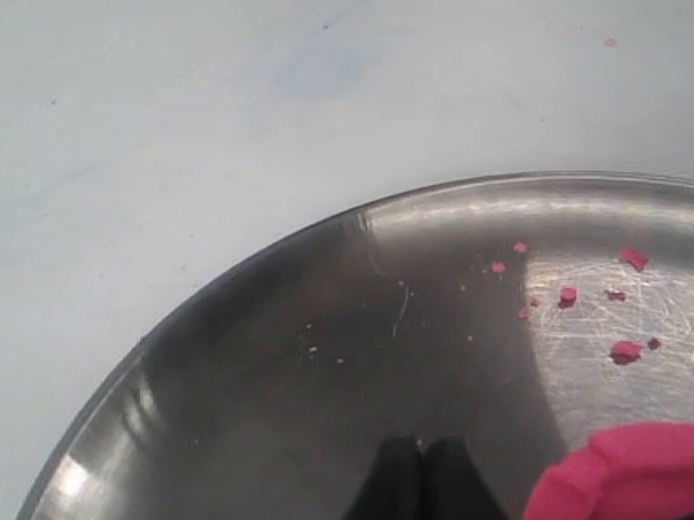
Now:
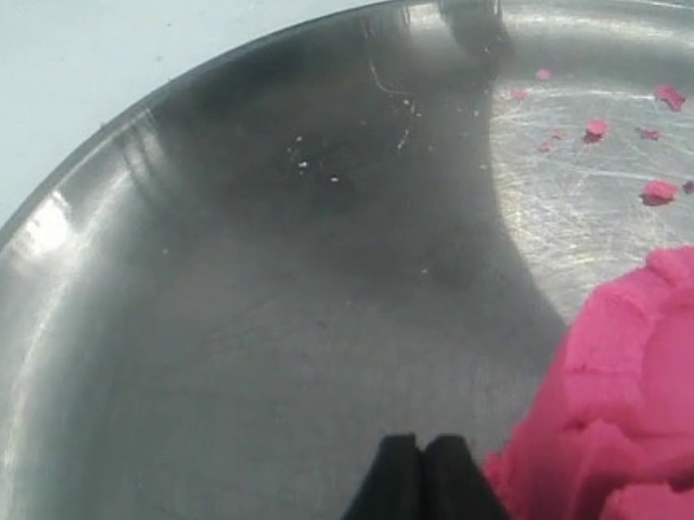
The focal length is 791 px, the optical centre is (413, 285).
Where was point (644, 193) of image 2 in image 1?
[613, 353]
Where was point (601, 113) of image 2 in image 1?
[573, 279]
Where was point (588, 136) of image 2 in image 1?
[562, 301]
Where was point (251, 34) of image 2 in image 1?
[268, 230]
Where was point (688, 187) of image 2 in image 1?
[652, 344]
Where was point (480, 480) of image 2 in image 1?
on the gripper
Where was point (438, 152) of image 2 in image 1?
[430, 326]
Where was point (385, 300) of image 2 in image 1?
hidden
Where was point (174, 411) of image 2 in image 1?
out of view
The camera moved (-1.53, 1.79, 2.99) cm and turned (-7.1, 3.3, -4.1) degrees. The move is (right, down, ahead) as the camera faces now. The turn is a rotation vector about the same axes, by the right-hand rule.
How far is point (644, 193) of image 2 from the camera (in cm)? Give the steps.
In image 1: (613, 353)
Lens distortion: small
With the camera's turn undone = (613, 353) rotated by (7.1, -3.3, 4.1) degrees = (563, 267)
Shift in x = 563 - 644 = -81 px
Pixels from centre = 563 - 413 = 150 px
Depth = (focal length * move right - pixels from centre * move ahead) / shift = (791 * (-1.53) - 150 * 2.99) / (-81) = (-1210.23 - 448.5) / (-81) = -1658.73 / (-81) = 20.5 cm
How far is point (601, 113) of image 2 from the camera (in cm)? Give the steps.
In image 1: (573, 279)
Lens distortion: small
With the camera's turn undone = (573, 279) rotated by (7.1, -3.3, 4.1) degrees = (531, 191)
Shift in y = 191 - 113 = 78 px
Pixels from centre = 191 - 285 = -94 px
Depth = (focal length * move down - pixels from centre * move ahead) / shift = (791 * 1.79 - (-94) * 2.99) / 78 = (1415.89 - (-281.06)) / 78 = 1696.95 / 78 = 21.8 cm
